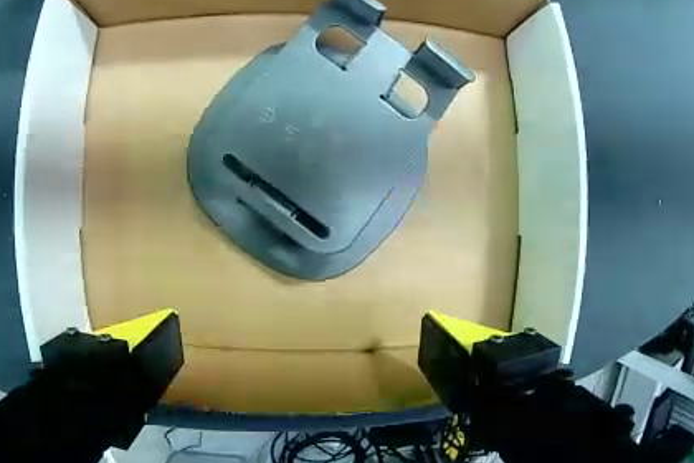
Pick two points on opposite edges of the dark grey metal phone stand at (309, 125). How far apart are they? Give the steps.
Real span ≈ 8.1 cm
Opposite edges: (237, 72), (412, 201)
Span in pixels = √((412 − 237)² + (201 − 72)²) = 217 px
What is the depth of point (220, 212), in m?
0.121
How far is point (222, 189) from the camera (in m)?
0.119
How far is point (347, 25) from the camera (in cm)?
11.0
